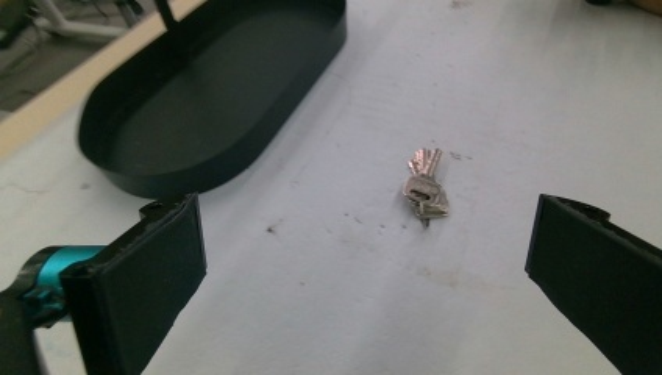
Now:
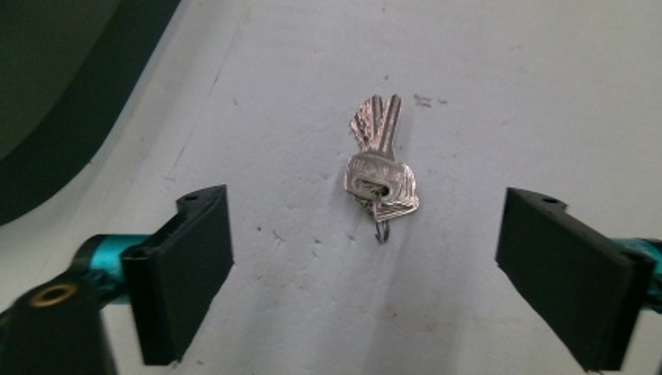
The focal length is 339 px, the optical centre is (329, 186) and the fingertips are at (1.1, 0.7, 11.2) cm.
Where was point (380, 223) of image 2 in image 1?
[423, 220]
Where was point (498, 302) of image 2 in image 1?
[501, 275]
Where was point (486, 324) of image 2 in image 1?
[490, 287]
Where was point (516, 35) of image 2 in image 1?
[520, 124]
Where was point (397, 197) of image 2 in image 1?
[436, 202]
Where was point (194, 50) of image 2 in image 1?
[316, 116]
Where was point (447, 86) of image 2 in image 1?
[472, 149]
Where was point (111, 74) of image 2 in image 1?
[272, 121]
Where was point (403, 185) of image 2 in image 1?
[440, 197]
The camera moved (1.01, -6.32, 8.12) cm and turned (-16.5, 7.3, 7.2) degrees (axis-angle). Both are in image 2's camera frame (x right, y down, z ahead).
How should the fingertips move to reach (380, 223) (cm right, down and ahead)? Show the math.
In image 1: (423, 220)
Lens distortion: small
With the camera's turn undone = (423, 220) rotated by (16.5, -7.3, -7.2) degrees = (376, 113)
Disparity in y = 113 - 223 = -110 px
Pixels from centre = 113 - 186 = -73 px
Depth = (focal length · move down - pixels from centre · move ahead) / disparity = (339 · (-6.32) - (-73) · 8.12) / (-110) = (-2142.48 - (-592.76)) / (-110) = -1549.72 / (-110) = 14.1 cm
Right of the camera = (x - centre x) · depth / focal length = (380 - 329) · 14.1 / 339 = 2.1 cm
Down from the camera = (y - centre y) · depth / focal length = (223 - 186) · 14.1 / 339 = 1.5 cm
Offset = (right, down, depth) - fingertips = (2.1, 1.5, 14.1) - (1.1, 0.7, 11.2) = (1.0, 0.8, 2.9) cm
If I closed now, would that point be between the fingertips? no
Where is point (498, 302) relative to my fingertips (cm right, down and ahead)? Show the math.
In image 1: (501, 275)
Lens distortion: small
With the camera's turn undone = (501, 275) rotated by (16.5, -7.3, -7.2) degrees = (449, 156)
Disparity in y = 156 - 302 = -146 px
Pixels from centre = 156 - 186 = -30 px
Depth = (focal length · move down - pixels from centre · move ahead) / disparity = (339 · (-6.32) - (-30) · 8.12) / (-146) = (-2142.48 - (-243.6)) / (-146) = -1898.88 / (-146) = 13.0 cm
Right of the camera = (x - centre x) · depth / focal length = (498 - 329) · 13.0 / 339 = 6.5 cm
Down from the camera = (y - centre y) · depth / focal length = (302 - 186) · 13.0 / 339 = 4.4 cm
Offset = (right, down, depth) - fingertips = (6.5, 4.4, 13.0) - (1.1, 0.7, 11.2) = (5.4, 3.7, 1.8) cm
If I closed now, would that point be between the fingertips? no
